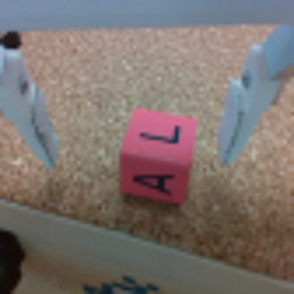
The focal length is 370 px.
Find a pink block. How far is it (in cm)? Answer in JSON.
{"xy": [155, 155], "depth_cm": 18.0}
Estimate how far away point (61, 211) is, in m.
0.199
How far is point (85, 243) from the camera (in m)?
0.217
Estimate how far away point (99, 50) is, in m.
0.289
